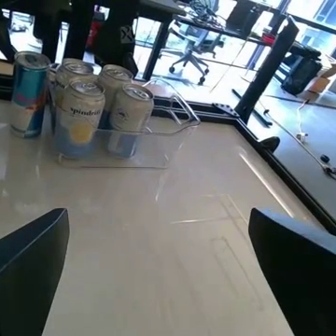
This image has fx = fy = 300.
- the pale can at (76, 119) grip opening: 7cm
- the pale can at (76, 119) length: 13cm
